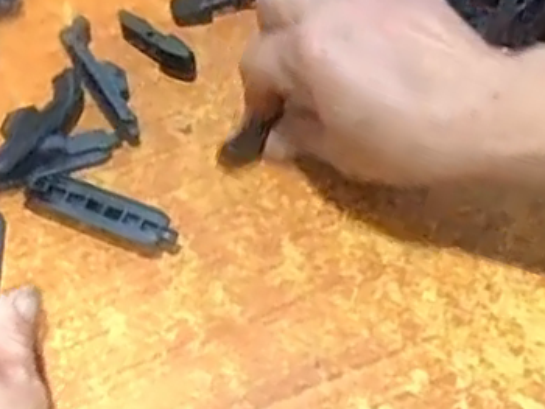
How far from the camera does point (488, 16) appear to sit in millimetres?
461

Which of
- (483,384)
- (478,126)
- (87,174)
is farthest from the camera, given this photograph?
(87,174)

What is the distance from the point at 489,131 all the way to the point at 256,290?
4.99 inches

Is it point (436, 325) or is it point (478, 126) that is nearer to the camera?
point (478, 126)

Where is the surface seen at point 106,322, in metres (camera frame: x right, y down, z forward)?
(-0.073, 0.052, 0.398)

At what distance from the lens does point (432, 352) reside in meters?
0.39

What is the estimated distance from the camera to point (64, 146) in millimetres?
429

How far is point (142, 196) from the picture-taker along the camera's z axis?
1.398ft

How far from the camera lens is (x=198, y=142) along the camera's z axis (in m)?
0.44

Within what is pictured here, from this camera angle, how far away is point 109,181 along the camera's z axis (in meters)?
0.43

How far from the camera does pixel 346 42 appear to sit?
1.158 ft

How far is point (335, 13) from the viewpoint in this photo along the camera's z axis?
1.193 ft

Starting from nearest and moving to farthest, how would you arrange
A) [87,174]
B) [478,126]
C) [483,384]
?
[478,126]
[483,384]
[87,174]

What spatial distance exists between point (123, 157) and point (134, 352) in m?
0.10

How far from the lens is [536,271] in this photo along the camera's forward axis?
0.41 m

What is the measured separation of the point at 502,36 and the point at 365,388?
0.633 ft

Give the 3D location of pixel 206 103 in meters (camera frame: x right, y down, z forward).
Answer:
(-0.033, -0.050, 0.453)

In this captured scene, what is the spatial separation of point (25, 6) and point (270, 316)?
8.51 inches

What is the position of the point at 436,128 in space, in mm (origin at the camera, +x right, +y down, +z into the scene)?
(61, -28, 346)

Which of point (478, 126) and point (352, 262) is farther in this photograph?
point (352, 262)

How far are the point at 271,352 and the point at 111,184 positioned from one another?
0.366 feet

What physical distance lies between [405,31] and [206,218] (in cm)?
12.6
